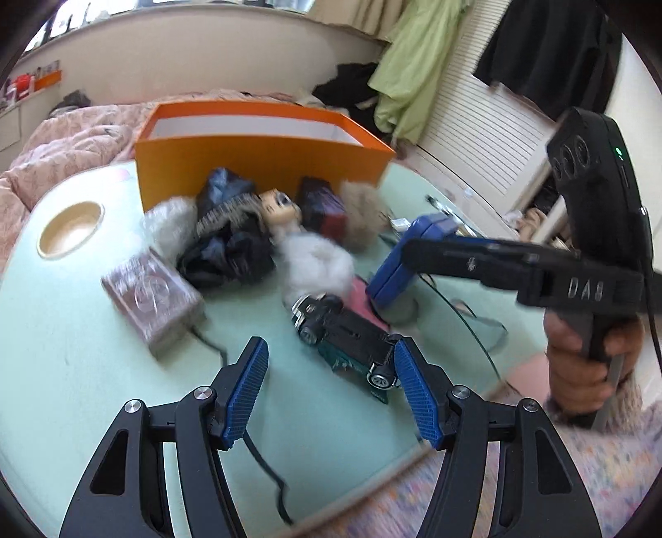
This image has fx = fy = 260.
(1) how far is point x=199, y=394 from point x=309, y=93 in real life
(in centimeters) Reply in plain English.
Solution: Best guess: 151.7 cm.
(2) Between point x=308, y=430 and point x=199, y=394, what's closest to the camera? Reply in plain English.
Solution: Point x=199, y=394, I think.
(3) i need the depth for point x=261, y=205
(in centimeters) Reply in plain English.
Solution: 16.1 cm, roughly.
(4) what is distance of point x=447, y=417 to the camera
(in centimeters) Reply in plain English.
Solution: About 6.4 cm.
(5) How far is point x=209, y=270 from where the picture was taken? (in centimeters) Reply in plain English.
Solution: The depth is 13.3 cm.
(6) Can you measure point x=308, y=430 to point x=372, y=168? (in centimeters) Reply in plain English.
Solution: ~23.1 cm
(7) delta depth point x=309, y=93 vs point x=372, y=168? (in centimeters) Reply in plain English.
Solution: Roughly 90.9 cm.
